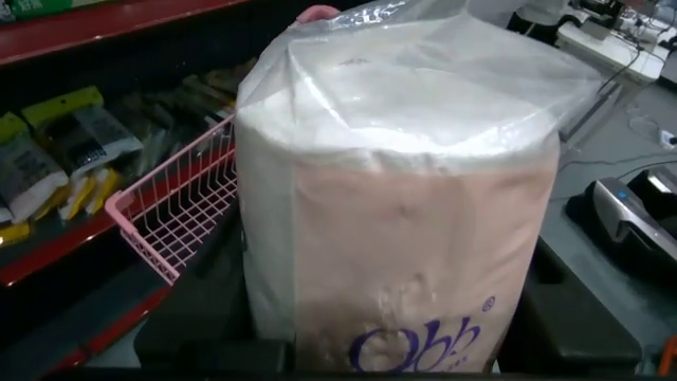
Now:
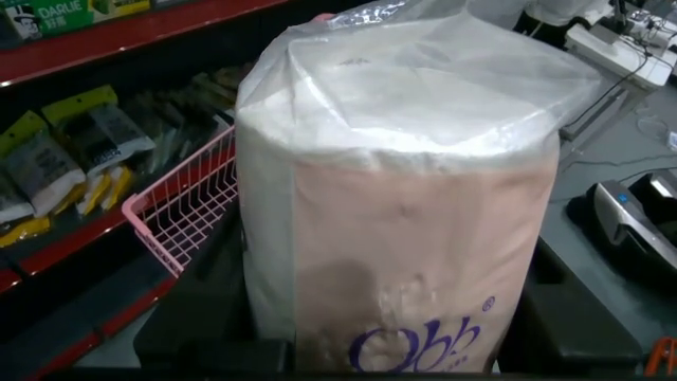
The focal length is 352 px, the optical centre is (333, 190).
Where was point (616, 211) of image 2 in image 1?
[616, 207]
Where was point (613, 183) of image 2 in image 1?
[611, 180]
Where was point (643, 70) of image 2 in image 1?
[636, 64]
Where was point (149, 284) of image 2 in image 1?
[140, 296]
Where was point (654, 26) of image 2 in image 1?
[642, 24]
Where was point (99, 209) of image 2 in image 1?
[84, 213]
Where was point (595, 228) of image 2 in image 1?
[596, 225]
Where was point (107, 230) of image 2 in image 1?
[92, 236]
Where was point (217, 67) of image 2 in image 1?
[207, 69]
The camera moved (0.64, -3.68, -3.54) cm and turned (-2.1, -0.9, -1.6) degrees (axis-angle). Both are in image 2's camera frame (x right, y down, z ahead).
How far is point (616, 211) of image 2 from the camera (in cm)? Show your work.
Match in image 1: (616, 207)
Lens distortion: small
Corrected for the turn = (616, 207) rotated by (2.1, 0.9, 1.6) degrees = (624, 202)
Shift in y = 202 - 211 = -9 px, too small to triangulate
Depth by eye: about 149.9 cm
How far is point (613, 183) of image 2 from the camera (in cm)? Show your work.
Match in image 1: (611, 180)
Lens distortion: small
Corrected for the turn = (611, 180) rotated by (2.1, 0.9, 1.6) degrees = (621, 175)
Shift in x = 621 - 613 = 8 px, too small to triangulate
Depth by eye: about 157.0 cm
